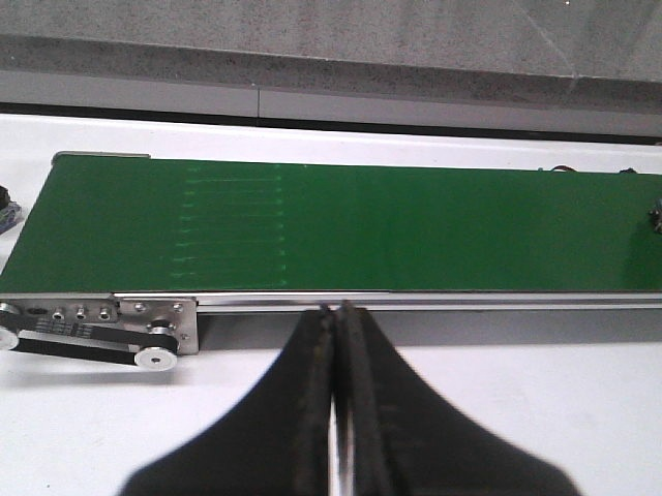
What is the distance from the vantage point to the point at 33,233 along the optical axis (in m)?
0.369

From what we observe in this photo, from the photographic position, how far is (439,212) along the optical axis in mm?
434

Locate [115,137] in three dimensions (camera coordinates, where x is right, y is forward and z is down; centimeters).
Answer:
(-24.1, 56.9, -9.7)

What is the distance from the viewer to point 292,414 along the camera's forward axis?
0.070m

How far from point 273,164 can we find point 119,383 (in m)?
0.216

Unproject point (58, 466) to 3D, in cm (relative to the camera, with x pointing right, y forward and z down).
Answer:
(-17.2, 32.1, 15.2)

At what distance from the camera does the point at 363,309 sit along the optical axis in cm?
12.3

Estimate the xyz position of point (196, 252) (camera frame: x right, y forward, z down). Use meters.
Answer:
(-0.100, 0.372, 0.020)

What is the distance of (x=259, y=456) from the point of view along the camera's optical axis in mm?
60

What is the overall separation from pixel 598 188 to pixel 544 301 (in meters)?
0.158

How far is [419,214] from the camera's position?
0.430m

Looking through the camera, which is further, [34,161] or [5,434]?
[34,161]

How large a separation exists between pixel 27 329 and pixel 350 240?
0.740 feet

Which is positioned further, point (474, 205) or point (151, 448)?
point (474, 205)

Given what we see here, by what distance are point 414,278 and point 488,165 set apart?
291 millimetres

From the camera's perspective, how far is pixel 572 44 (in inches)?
26.27

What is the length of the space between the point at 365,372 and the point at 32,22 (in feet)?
1.981

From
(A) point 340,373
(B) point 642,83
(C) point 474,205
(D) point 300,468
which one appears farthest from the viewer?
(B) point 642,83

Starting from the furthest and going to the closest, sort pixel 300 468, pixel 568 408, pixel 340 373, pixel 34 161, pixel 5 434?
pixel 34 161 → pixel 568 408 → pixel 5 434 → pixel 340 373 → pixel 300 468

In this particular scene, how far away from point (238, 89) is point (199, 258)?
28.5 cm

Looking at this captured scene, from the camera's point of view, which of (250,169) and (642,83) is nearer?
(250,169)

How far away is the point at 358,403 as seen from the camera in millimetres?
77

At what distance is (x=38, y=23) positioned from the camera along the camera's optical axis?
53.7 cm
